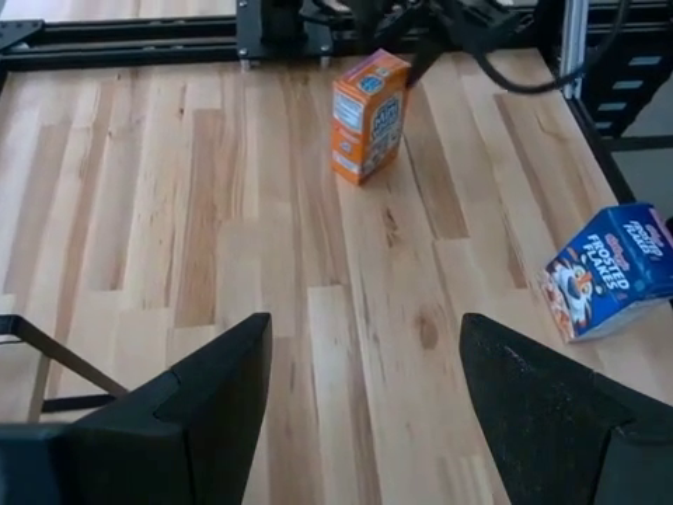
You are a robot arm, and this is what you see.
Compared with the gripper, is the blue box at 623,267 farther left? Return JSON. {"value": false}
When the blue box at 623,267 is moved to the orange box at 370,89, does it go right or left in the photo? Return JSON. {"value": "left"}
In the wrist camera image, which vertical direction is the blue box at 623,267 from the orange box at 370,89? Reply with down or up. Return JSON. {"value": "down"}
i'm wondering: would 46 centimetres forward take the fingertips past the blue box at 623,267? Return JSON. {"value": true}
